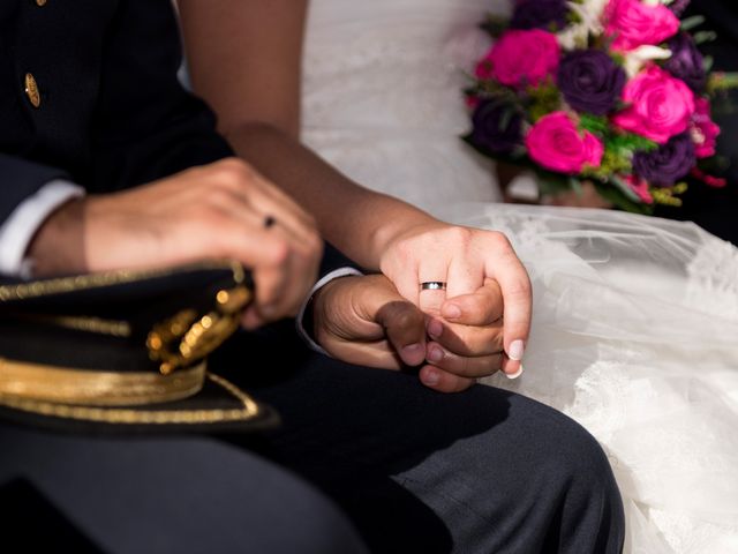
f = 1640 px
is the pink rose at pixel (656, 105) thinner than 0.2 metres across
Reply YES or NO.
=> YES.
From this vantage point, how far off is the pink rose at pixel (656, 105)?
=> Close to 1.486 metres.
